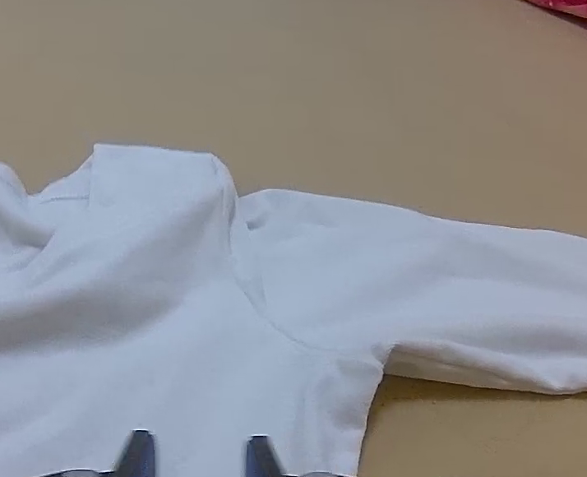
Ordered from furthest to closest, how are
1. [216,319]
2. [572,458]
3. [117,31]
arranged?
[117,31] → [216,319] → [572,458]

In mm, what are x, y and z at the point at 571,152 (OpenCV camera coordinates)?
(244, -79, 499)

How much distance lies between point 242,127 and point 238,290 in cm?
21.5

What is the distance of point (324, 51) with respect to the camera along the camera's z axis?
65.4cm

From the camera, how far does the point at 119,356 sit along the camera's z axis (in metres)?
0.281

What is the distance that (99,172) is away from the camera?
39.0cm

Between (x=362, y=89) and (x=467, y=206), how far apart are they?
0.668 ft

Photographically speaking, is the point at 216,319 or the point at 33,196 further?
the point at 33,196

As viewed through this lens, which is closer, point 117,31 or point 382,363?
point 382,363

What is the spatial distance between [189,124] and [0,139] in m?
0.162

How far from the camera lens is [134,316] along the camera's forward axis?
29.7cm

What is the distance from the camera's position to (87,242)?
324 millimetres

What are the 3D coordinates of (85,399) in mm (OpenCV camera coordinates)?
(-93, 72, 259)

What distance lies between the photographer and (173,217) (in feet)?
1.102

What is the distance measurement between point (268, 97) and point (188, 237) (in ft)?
0.813

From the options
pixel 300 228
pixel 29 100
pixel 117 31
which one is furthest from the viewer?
pixel 117 31

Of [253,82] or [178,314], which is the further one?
[253,82]

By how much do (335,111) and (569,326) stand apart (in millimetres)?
291

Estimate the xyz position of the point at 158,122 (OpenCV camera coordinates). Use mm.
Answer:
(-110, -98, 499)

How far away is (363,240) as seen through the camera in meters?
0.350

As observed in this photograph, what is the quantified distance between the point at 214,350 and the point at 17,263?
129 mm

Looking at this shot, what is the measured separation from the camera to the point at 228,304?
1.008ft

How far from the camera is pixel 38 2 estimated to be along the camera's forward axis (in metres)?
0.841
